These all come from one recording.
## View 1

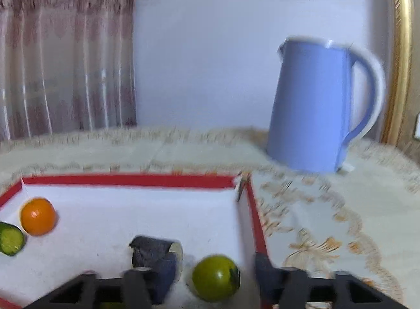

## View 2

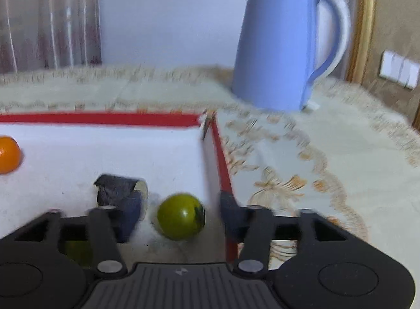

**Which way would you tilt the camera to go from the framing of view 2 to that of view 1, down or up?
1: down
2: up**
2

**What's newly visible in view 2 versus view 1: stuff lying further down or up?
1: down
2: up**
1

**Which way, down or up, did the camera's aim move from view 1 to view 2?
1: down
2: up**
1

